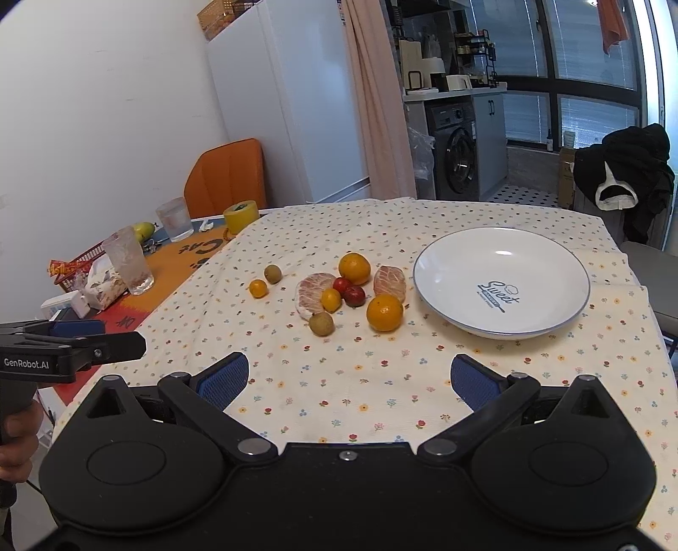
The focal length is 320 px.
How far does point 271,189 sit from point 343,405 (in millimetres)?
1183

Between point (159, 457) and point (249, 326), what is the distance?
1.163 feet

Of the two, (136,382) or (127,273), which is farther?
(127,273)

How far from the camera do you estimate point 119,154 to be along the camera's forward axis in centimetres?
100.5

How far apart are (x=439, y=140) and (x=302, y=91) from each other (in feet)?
3.049

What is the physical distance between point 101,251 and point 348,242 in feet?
2.020

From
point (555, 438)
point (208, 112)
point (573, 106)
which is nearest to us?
point (555, 438)

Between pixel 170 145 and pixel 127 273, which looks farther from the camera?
pixel 170 145

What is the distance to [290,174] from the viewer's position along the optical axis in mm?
1173

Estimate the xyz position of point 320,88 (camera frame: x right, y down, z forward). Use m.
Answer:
(-0.108, -0.727, 1.042)

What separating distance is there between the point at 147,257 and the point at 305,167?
0.652 m

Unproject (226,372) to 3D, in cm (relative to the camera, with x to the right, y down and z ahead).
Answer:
(-4.6, 3.5, 11.0)

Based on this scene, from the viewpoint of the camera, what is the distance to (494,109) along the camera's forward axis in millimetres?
2050

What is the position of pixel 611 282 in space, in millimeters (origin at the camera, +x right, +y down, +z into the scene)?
(343, 3, 307)

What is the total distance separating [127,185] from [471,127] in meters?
2.031

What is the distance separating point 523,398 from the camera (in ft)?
0.237

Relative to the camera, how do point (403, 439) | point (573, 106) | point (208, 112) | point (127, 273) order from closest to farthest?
point (403, 439)
point (127, 273)
point (208, 112)
point (573, 106)

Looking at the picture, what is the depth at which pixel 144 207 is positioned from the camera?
116.3cm

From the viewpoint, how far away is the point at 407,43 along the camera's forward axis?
1362mm

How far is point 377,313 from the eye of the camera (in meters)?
0.325

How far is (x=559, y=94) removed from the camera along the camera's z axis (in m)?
1.827

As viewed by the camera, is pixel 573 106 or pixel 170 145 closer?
pixel 170 145

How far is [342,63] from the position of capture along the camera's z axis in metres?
1.066
